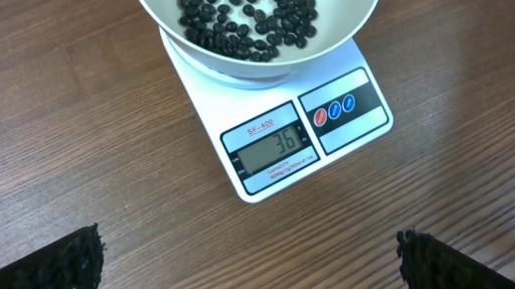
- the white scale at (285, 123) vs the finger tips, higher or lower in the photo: Higher.
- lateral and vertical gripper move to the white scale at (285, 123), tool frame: Right: 2 centimeters, down: 4 centimeters.
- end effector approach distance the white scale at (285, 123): 17 centimeters.
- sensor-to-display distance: 26 centimeters.
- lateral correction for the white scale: Right: 2 centimeters.
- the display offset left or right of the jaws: Right: 2 centimeters.
